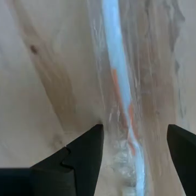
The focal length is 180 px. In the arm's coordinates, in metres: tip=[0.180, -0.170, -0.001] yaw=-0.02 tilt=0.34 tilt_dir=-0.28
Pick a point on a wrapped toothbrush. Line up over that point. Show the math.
Wrapped toothbrush: pixel (117, 81)
Where the gripper would land: (128, 123)
Offset right in the image ~ -0.009 m
Offset up in the image ~ 0.030 m
Image right, in the arm's axes = (cos(yaw), sin(yaw)) = (cos(-0.02), sin(-0.02)) = (1.000, -0.020)
Image up, in the arm's axes = (-sin(yaw), cos(yaw)) = (0.020, 1.000)
Move = offset right * image right + offset up * image up = -0.009 * (1.000, -0.020) + 0.030 * (0.020, 1.000) = (-0.008, 0.030) m
Target = tip + move = (0.180, -0.170) + (-0.008, 0.030) = (0.172, -0.140) m
Length of the move = sqrt((-0.008)**2 + 0.030**2) = 0.031 m
Already lined up (within 0.02 m)? 0.031 >= 0.02, so no
